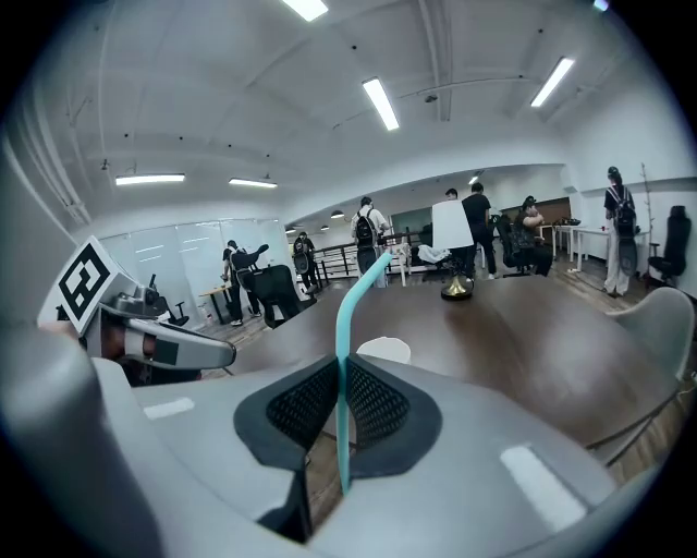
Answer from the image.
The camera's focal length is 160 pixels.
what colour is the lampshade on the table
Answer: White
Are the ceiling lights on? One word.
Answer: Yes
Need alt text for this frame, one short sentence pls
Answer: A wrist-camera view of a gripper over a table in a large room with several people in the background.
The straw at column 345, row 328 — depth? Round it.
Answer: 0.1 m
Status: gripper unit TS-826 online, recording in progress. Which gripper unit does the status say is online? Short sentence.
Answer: The gripper unit online is TS-826.
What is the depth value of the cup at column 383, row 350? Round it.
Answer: 0.3 m
